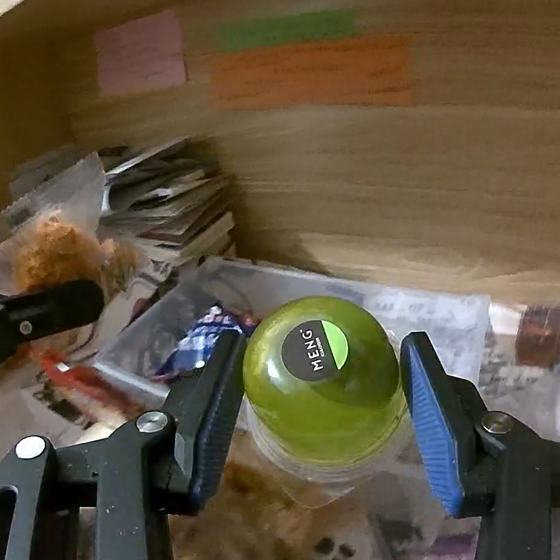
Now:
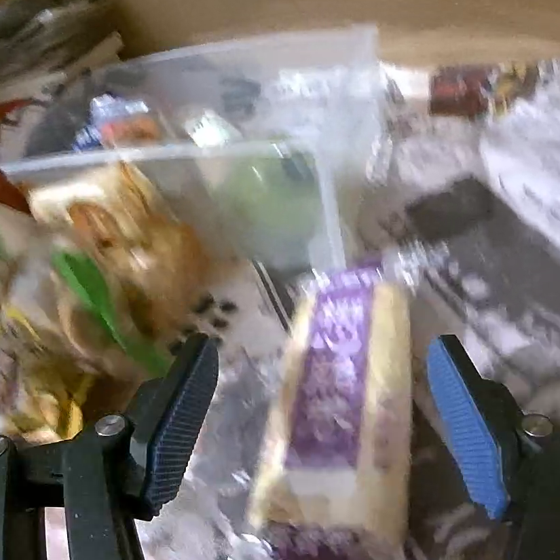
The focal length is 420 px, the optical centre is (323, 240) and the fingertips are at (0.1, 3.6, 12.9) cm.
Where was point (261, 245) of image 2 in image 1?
[373, 491]
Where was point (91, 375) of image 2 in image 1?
out of view
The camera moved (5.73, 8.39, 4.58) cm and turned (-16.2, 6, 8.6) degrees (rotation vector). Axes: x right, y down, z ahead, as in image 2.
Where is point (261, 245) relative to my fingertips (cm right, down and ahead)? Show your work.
In image 1: (373, 491)
Lens distortion: too large to triangulate
Depth ≈ 20.1 cm
Right of the camera = (x − centre x) × depth ÷ focal length = (261 − 323) × 20.1 ÷ 420 = -3.0 cm
Down from the camera = (y − centre y) × depth ÷ focal length = (245 − 240) × 20.1 ÷ 420 = 0.2 cm
Offset = (right, down, depth) − fingertips = (-3.0, 0.2, 20.1) − (0.1, 3.6, 12.9) = (-3.1, -3.4, 7.2) cm
Between the fingers? no
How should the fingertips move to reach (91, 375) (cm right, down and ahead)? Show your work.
In image 1: out of view, so can't triangulate
Depth ≈ 14.4 cm
Right of the camera ≈ -9.3 cm
Down from the camera ≈ 5.4 cm
Offset = (right, down, depth) − fingertips = (-9.3, 5.4, 14.4) − (0.1, 3.6, 12.9) = (-9.4, 1.8, 1.5) cm
Between the fingers? no
